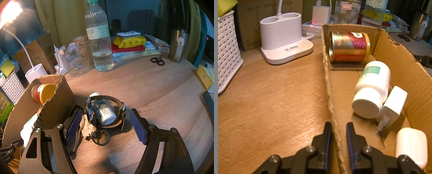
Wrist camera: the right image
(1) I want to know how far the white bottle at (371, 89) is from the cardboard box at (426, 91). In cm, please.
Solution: 7.7
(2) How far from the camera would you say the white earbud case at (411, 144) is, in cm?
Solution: 9.1
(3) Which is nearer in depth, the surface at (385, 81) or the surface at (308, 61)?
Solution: surface at (385, 81)
